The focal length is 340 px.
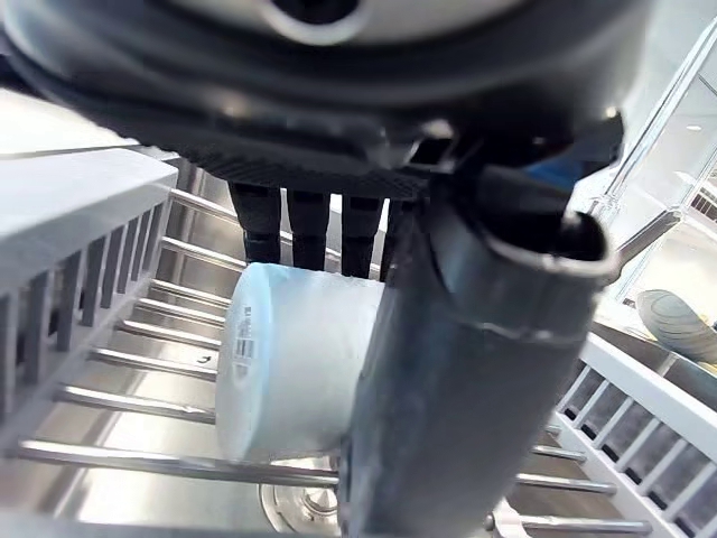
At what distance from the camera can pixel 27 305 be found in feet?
0.307

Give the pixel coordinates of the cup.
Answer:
(297, 365)

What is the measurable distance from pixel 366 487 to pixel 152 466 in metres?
0.074

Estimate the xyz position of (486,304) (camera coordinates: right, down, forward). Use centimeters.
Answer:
(1.5, 0.3, 4.6)

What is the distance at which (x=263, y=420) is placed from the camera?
0.293 feet

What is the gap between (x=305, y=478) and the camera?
0.383 feet

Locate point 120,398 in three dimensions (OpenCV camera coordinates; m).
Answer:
(-0.100, 0.046, 0.136)

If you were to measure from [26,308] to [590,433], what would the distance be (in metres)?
0.289

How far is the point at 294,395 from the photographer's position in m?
0.097

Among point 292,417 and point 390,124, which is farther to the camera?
point 292,417

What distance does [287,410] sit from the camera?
0.095 metres

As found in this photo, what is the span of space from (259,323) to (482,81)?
0.091 m

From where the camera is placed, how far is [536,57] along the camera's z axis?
0.131 feet

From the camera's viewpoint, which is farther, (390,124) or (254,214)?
(254,214)

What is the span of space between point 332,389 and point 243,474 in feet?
0.156

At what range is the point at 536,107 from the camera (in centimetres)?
4.4

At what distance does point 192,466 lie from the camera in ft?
0.394

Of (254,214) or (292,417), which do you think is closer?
(292,417)
